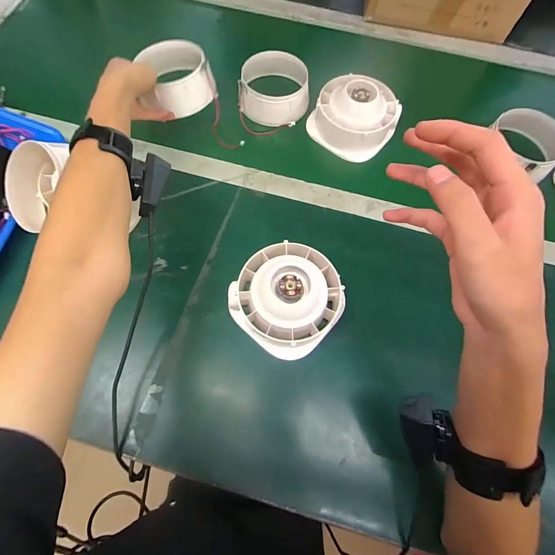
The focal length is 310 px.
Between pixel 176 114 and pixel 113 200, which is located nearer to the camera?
pixel 113 200

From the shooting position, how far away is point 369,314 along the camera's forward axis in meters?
0.447

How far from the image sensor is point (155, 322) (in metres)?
0.418

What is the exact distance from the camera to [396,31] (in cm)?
64.7

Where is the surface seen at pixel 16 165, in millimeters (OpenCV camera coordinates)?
(-340, -145, 397)

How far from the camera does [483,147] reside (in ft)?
0.639

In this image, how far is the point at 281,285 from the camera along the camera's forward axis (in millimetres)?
366

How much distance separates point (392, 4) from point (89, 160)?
2.174 feet

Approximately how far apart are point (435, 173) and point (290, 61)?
44.3 centimetres

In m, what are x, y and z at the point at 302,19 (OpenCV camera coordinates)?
(0.050, -0.533, 0.644)

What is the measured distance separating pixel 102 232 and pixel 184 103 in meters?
0.317

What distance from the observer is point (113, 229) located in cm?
27.4

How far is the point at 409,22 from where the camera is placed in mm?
632

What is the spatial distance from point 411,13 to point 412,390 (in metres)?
0.709

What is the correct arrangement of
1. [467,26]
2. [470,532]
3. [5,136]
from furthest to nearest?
[467,26], [5,136], [470,532]

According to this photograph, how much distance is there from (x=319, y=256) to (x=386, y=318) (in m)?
0.133

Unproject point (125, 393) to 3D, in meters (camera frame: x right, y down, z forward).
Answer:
(-0.190, 0.146, 0.380)

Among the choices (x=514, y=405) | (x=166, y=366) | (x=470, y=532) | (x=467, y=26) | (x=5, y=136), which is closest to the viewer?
(x=514, y=405)

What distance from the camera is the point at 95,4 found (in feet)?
2.511

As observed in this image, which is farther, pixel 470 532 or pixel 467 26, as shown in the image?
pixel 467 26

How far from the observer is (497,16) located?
591mm

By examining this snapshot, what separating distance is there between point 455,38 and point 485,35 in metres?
0.052

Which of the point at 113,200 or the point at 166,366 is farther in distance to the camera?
the point at 166,366
